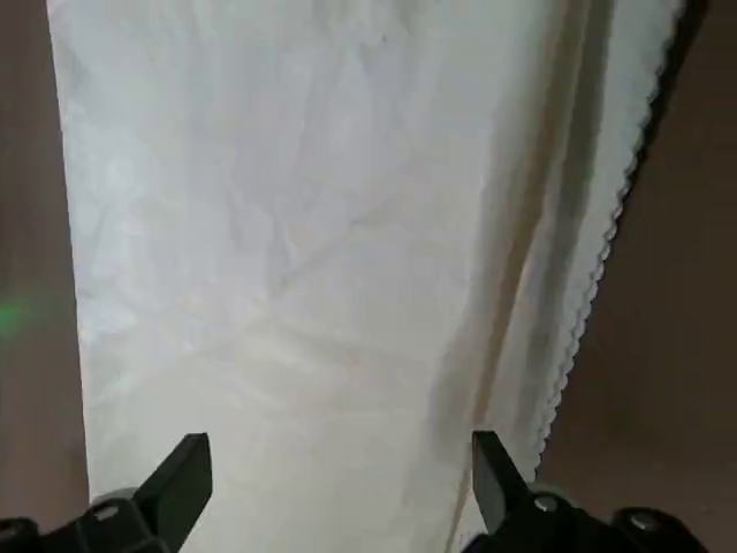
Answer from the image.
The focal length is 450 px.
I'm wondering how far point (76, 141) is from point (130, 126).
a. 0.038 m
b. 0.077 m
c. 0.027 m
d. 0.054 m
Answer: b
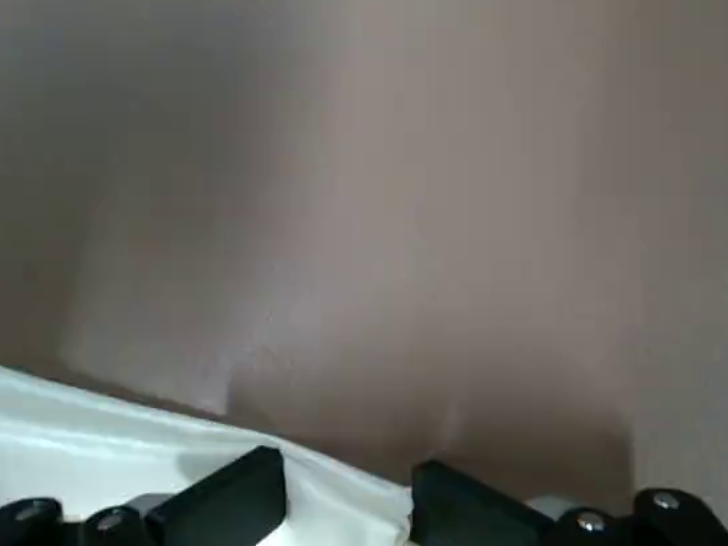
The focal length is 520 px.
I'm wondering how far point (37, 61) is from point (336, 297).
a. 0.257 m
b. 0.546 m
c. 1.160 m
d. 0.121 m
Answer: d
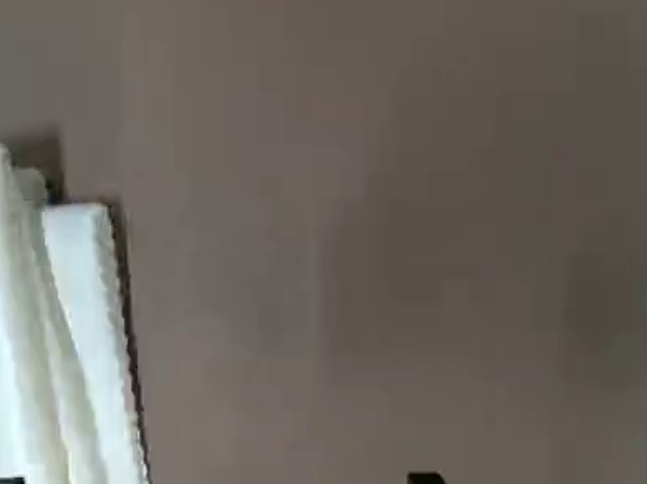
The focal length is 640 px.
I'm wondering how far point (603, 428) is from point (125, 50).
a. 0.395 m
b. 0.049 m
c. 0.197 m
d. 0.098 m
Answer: c
